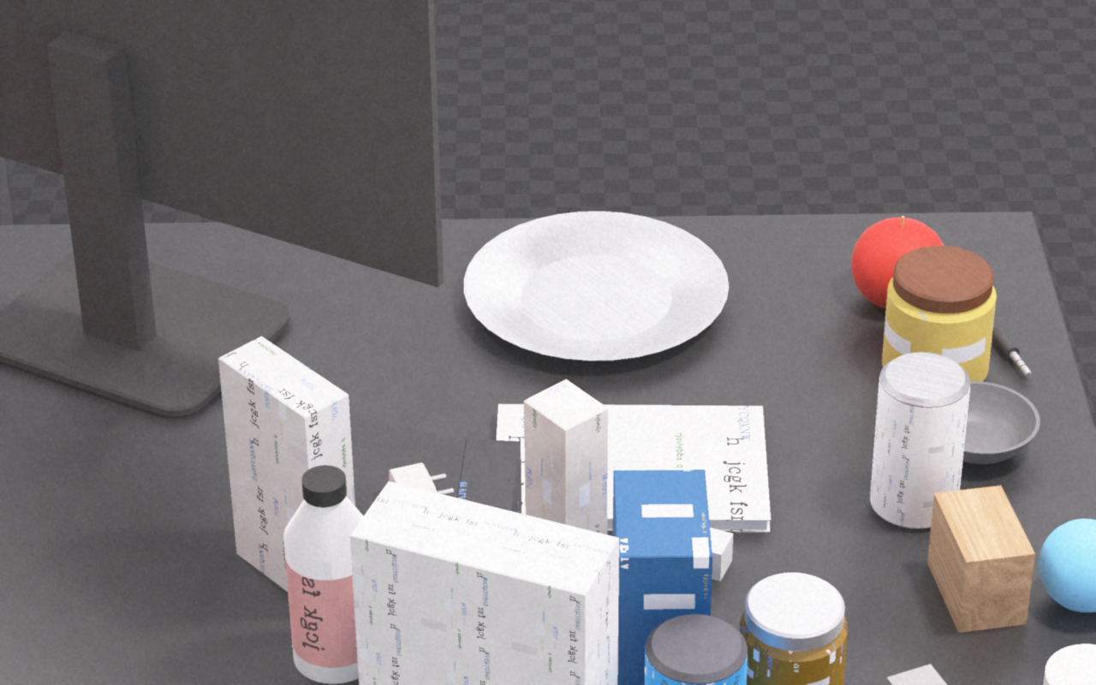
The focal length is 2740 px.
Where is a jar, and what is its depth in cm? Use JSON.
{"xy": [795, 632], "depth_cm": 179.8}
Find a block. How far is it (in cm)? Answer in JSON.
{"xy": [980, 558], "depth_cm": 192.1}
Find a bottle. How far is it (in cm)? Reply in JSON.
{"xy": [323, 578], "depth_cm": 186.1}
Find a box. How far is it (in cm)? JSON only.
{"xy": [277, 444], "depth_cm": 191.6}
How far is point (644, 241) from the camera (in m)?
2.353
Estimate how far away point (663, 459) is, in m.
2.103
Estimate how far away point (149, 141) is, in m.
2.132
